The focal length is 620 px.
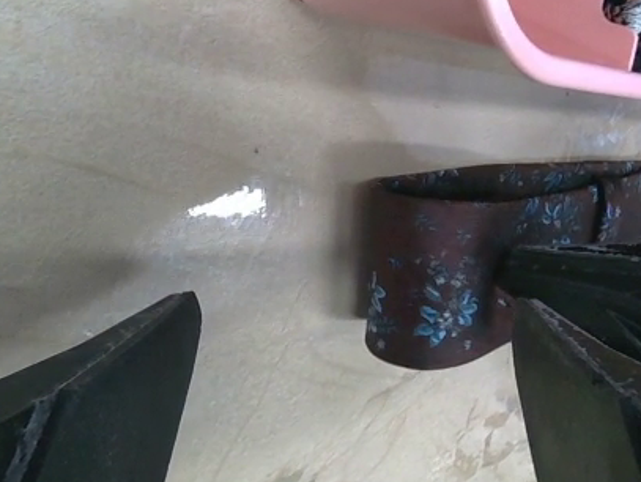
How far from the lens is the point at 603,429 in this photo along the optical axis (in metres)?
0.09

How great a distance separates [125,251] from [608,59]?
0.416 feet

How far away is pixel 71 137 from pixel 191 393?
83 millimetres

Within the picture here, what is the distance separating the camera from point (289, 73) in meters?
0.17

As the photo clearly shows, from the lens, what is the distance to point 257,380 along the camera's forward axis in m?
0.20

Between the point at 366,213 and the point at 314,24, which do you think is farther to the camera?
the point at 366,213

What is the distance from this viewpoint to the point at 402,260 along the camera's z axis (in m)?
0.19

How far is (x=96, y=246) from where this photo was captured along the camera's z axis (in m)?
0.16

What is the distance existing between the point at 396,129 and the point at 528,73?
0.328ft

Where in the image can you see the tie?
(440,279)

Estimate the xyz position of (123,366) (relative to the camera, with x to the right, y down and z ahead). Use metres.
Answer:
(-0.033, 0.021, 0.109)

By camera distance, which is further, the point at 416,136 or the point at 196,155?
the point at 416,136

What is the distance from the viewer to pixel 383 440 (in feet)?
0.82

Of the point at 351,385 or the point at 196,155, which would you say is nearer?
the point at 196,155

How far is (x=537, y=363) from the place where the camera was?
4.69 inches

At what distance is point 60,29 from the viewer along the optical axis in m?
0.14

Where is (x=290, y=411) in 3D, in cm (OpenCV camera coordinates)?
(-1.0, 5.8, 21.6)

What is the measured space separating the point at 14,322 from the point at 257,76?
8.5 centimetres
